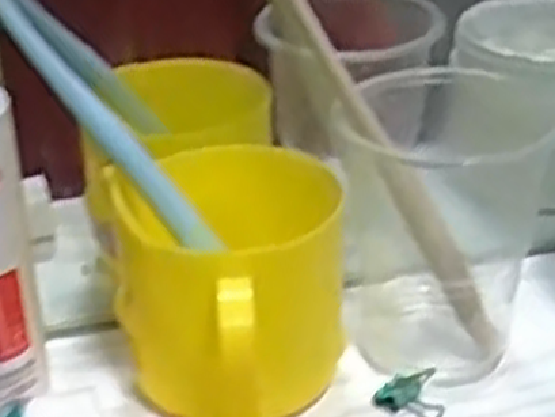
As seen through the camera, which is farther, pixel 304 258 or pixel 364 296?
pixel 364 296

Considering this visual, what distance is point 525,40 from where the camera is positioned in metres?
0.482

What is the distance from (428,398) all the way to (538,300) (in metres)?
0.076

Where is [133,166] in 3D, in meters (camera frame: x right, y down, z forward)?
(-0.043, -0.013, 0.325)

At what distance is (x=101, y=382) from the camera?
1.199ft

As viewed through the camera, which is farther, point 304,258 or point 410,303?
point 410,303

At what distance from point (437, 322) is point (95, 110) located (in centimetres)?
15.1

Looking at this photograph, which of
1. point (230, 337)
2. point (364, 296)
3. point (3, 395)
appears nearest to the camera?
point (230, 337)

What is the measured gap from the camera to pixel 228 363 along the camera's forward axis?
0.299 m

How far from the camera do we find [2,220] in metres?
0.314

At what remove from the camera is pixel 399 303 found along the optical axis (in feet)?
1.300

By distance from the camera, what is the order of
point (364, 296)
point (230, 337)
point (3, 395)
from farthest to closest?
point (364, 296)
point (3, 395)
point (230, 337)

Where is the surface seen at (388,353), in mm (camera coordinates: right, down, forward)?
(38, 50, 376)

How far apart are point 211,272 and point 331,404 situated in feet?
0.227

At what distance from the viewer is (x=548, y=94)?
1.407 ft

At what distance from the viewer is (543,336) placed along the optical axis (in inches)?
15.26

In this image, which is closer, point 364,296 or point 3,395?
point 3,395

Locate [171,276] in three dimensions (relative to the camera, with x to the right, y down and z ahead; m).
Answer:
(-0.031, 0.020, 0.314)

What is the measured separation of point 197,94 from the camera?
427mm

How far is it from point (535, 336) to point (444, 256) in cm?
5.6

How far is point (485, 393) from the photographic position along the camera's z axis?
0.360m

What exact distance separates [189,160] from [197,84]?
0.215ft
